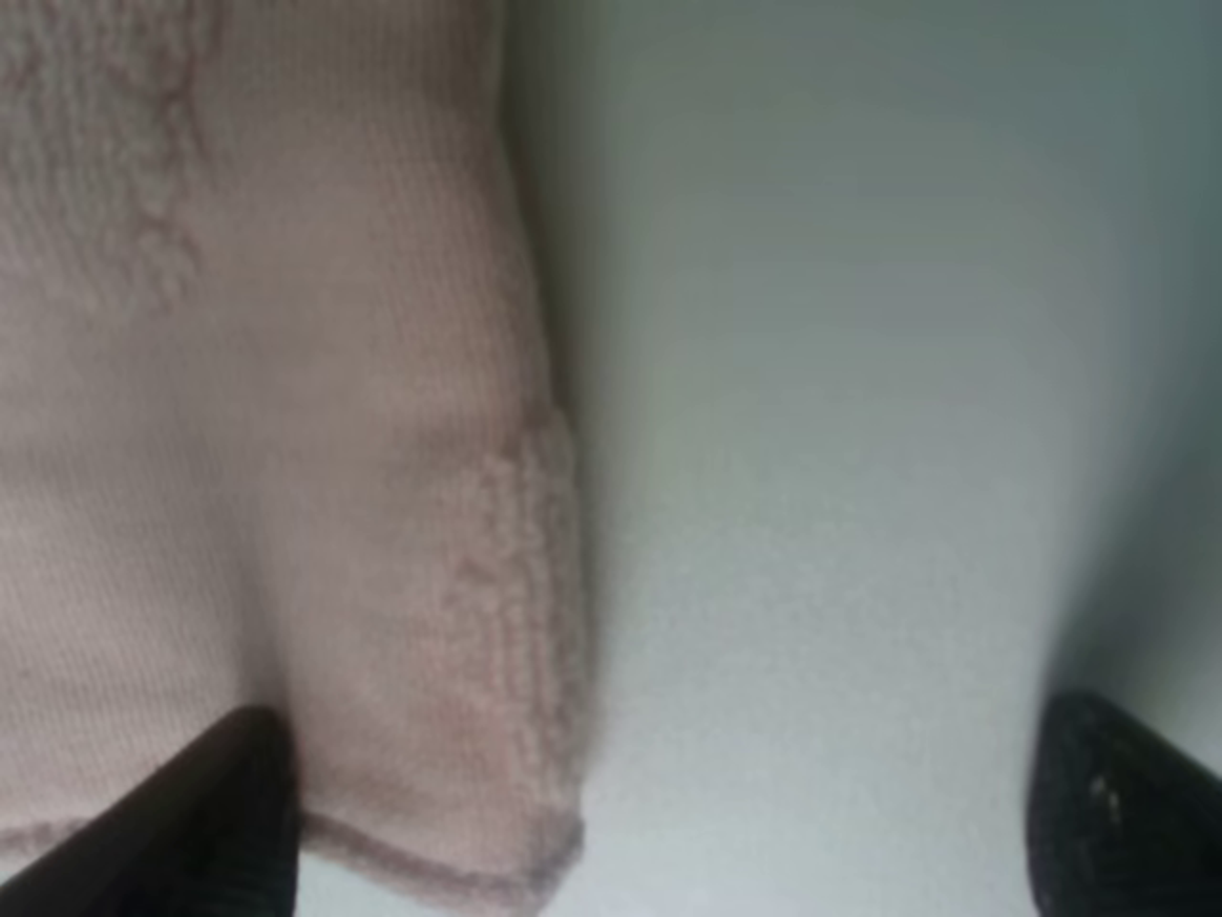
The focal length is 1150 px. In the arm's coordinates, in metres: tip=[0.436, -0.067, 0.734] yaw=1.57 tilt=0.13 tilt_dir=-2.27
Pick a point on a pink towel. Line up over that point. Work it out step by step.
Pink towel: pixel (287, 476)
Going straight down, the gripper lands at: (653, 747)
Error right in the image ≈ -0.034 m
Error up in the image ≈ 0.032 m
Image right, in the arm's axes = (cos(yaw), sin(yaw)) = (cos(1.57), sin(1.57)) = (0.001, 1.000)
Image up, in the arm's axes = (-sin(yaw), cos(yaw)) = (-1.000, 0.001)
Move = error right × image right + error up × image up = -0.034 × (0.001, 1.000) + 0.032 × (-1.000, 0.001) = (-0.032, -0.034) m
Target = tip + move = (0.436, -0.067) + (-0.032, -0.034) = (0.404, -0.101) m
Distance to move = √((-0.032)² + (-0.034)²) = 0.047 m
Lined up before the move (within 0.02 m)? 0.047 ≥ 0.02, so no
